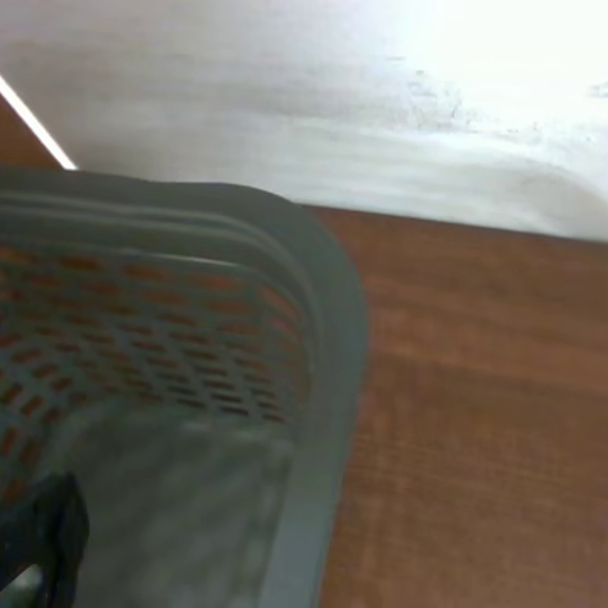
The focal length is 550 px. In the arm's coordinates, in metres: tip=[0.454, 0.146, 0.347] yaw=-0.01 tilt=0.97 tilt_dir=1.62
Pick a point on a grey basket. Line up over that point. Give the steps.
Grey basket: at (330, 338)
Where the gripper would land: (394, 584)
Offset right in the image ≈ -0.015 m
Offset up in the image ≈ 0.067 m
Image right, in the arm's axes = (cos(yaw), sin(yaw)) = (cos(-0.01), sin(-0.01)) = (1.000, -0.010)
Image up, in the arm's axes = (-sin(yaw), cos(yaw)) = (0.010, 1.000)
Move = offset right × image right + offset up × image up = -0.015 × (1.000, -0.010) + 0.067 × (0.010, 1.000) = (-0.014, 0.067) m
Goal = tip + move = (0.454, 0.146) + (-0.014, 0.067) = (0.440, 0.213) m
Distance to move = √((-0.014)² + 0.067²) = 0.068 m
Already lined up (within 0.02 m)? 0.068 ≥ 0.02, so no
